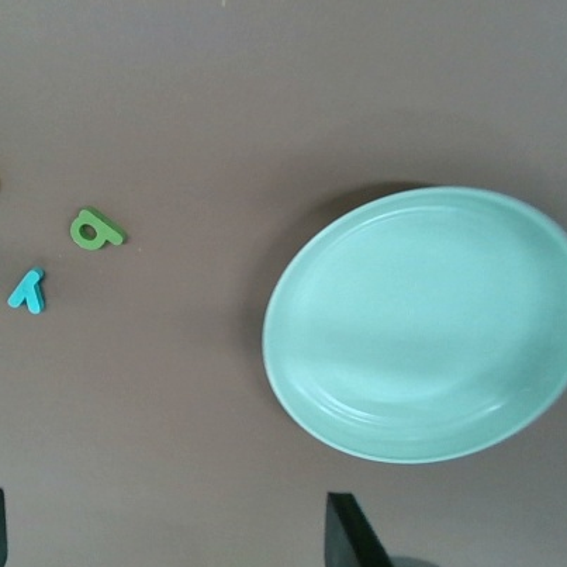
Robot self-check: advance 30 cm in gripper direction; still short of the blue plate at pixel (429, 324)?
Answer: no
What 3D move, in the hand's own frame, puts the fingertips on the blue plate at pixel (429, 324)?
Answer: The TCP reaches the blue plate at pixel (429, 324) after a tool-frame translation of 16.1 cm right, 2.5 cm up and 19.9 cm forward.
